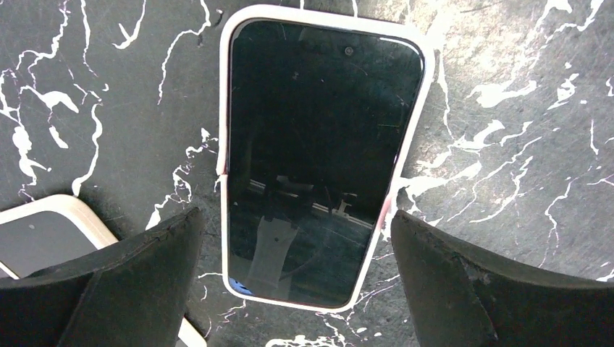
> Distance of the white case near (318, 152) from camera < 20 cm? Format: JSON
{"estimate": true}
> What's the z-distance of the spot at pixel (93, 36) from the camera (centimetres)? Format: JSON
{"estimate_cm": 12}
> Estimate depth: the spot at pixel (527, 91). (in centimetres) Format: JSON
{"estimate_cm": 12}
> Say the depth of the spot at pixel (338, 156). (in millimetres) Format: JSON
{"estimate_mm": 128}
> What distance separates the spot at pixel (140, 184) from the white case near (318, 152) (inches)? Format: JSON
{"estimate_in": 4}
